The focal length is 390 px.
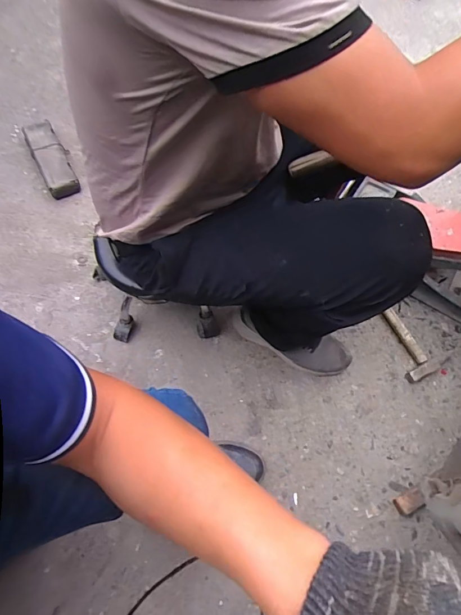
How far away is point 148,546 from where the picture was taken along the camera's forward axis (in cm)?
77.8

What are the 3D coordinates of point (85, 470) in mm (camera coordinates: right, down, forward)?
(-122, 137, 326)

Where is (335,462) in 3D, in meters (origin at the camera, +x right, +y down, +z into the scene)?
(0.238, 0.351, 0.883)

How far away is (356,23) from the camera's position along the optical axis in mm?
308

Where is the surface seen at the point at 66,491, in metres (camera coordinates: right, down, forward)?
(-0.162, 0.182, 0.385)

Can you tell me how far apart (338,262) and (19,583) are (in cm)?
81.3

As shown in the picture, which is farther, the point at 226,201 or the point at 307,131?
the point at 226,201

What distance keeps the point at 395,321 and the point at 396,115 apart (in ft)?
2.487

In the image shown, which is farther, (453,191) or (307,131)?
(453,191)

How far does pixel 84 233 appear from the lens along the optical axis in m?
1.028

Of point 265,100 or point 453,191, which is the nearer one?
point 265,100

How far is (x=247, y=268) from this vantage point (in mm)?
570

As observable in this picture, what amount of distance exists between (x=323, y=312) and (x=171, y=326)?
1.600 ft

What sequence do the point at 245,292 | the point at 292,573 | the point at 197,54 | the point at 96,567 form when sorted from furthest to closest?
the point at 96,567, the point at 245,292, the point at 197,54, the point at 292,573

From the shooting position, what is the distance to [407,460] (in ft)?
2.934

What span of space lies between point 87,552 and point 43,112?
44.67 inches

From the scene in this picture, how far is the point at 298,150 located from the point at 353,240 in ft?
0.844

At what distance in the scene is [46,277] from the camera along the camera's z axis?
3.150 feet

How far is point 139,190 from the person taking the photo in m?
0.556

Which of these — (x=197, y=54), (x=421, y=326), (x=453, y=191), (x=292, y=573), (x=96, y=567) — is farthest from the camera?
(x=453, y=191)

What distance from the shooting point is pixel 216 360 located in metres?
0.954

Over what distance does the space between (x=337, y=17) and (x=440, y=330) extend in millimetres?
911

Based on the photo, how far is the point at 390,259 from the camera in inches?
19.09
